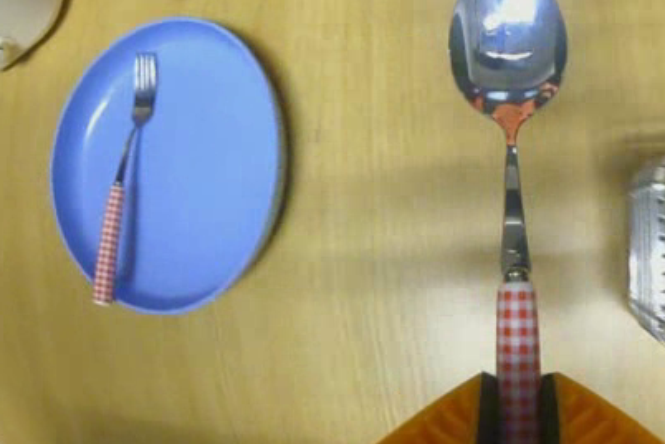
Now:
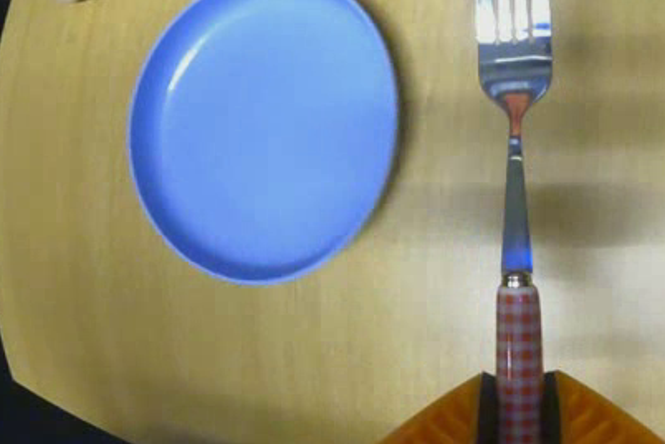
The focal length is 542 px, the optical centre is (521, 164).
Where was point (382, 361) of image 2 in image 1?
[305, 379]
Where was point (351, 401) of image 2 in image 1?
[282, 420]
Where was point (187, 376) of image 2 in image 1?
[133, 422]
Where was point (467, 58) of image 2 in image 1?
[348, 87]
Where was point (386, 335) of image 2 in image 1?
[304, 362]
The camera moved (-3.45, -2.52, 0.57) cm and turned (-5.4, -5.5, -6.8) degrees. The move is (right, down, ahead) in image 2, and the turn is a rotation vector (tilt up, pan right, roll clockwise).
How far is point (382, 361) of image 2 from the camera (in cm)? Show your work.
In image 1: (305, 379)
Lens distortion: too large to triangulate
Depth ~ 31.0 cm
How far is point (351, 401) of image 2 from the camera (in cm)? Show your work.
In image 1: (282, 420)
Lens distortion: too large to triangulate
Depth ~ 31.2 cm
